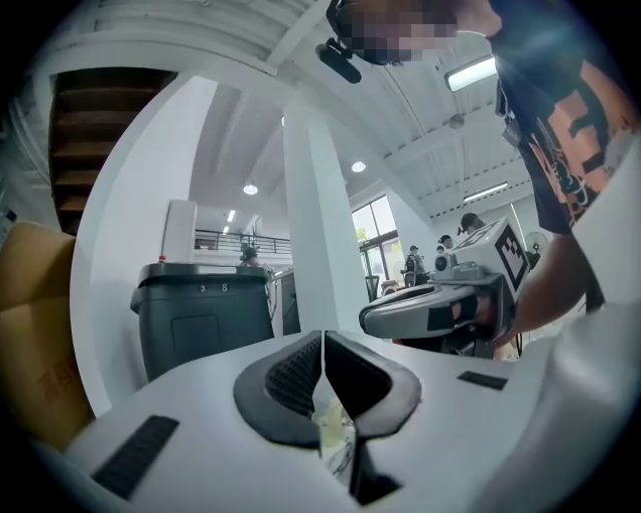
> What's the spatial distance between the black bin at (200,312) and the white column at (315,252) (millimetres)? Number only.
476
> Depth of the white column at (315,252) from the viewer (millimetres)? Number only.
591
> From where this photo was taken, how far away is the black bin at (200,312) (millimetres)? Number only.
423
